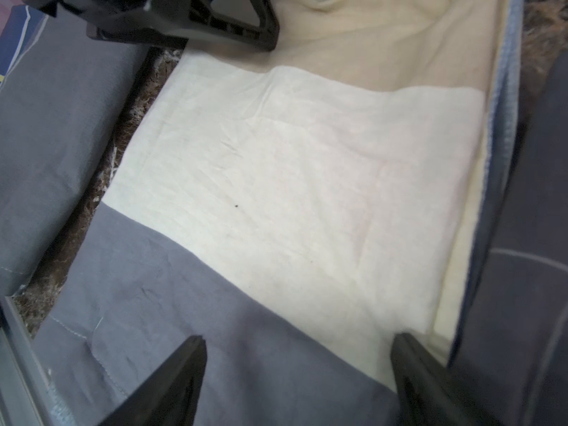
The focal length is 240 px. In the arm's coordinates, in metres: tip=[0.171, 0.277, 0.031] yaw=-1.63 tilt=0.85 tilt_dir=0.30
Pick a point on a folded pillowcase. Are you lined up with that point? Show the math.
Folded pillowcase: at (290, 166)
Going straight down, the gripper lands at: (311, 342)
Error right in the picture ≈ -0.008 m
Error up in the picture ≈ 0.082 m
Picture right, in the arm's axes = (cos(yaw), sin(yaw)) = (cos(-1.63), sin(-1.63)) = (-0.059, -0.998)
Picture up, in the arm's axes = (-sin(yaw), cos(yaw)) = (0.998, -0.059)
Move = error right × picture right + error up × picture up = -0.008 × (-0.059, -0.998) + 0.082 × (0.998, -0.059) = (0.082, 0.003) m
New position = tip + move = (0.171, 0.277) + (0.082, 0.003) = (0.253, 0.280) m
Length of the move = √(0.082² + 0.003²) = 0.082 m
Lined up (within 0.02 m)? 0.082 ≥ 0.02, so no
